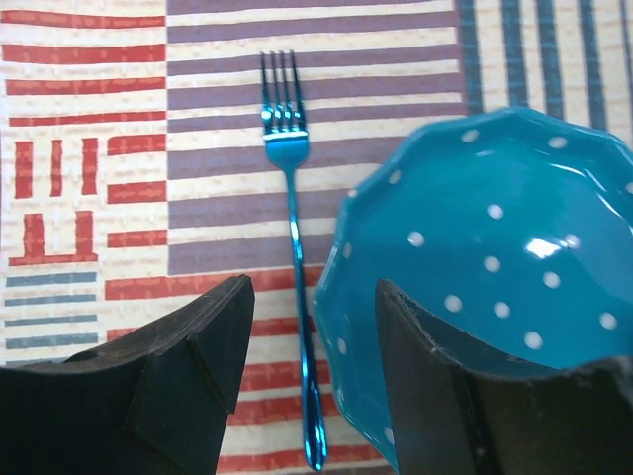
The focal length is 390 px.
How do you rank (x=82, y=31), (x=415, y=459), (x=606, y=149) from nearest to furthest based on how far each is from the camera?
(x=415, y=459) → (x=606, y=149) → (x=82, y=31)

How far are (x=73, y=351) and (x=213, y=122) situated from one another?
0.467 ft

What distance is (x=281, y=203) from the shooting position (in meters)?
0.209

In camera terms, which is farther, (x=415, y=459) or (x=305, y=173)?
(x=305, y=173)

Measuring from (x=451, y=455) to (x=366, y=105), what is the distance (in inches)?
7.33

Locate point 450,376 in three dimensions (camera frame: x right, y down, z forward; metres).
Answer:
(0.020, 0.021, 0.061)

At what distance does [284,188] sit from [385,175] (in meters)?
0.055

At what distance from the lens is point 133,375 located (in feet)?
0.208

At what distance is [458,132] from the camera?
0.192 meters

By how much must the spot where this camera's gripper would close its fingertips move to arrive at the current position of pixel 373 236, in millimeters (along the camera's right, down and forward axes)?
(32, -19, 50)

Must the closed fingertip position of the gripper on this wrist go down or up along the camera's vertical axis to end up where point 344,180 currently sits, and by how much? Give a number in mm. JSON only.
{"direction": "up", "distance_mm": 49}

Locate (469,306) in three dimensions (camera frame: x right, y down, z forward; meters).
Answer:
(0.076, 0.033, 0.199)

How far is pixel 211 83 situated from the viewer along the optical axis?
21.4 centimetres

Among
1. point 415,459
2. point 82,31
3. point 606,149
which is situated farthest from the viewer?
point 82,31

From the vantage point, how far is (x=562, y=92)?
0.218 metres

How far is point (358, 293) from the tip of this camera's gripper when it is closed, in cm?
5.5

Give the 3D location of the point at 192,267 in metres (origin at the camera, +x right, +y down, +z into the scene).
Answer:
(-0.068, 0.014, 0.204)

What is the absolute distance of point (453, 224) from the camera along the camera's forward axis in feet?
0.661

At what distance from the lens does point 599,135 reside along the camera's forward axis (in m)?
0.191

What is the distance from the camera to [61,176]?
0.207 m

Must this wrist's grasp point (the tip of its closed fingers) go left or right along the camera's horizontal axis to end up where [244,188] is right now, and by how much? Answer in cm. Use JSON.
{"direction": "left", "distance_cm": 3.6}

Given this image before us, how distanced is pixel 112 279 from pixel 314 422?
5.09 inches

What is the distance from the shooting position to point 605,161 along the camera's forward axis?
19.6 cm

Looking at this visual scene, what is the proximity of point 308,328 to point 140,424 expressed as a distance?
14.0 cm

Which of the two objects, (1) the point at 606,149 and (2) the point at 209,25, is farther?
(2) the point at 209,25

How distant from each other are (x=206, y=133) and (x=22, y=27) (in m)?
0.118
